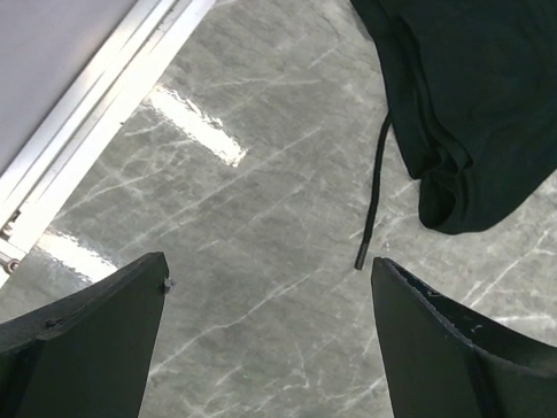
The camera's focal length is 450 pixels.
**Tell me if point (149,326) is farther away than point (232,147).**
No

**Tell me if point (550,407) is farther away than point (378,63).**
No

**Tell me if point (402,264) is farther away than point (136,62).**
Yes

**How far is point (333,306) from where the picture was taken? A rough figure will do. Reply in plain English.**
The camera is separated from point (333,306) by 41 cm.

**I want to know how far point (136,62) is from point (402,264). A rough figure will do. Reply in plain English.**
Point (136,62) and point (402,264) sit about 29 cm from each other.

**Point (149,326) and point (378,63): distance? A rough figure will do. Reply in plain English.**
The actual distance between point (149,326) and point (378,63) is close to 34 cm.

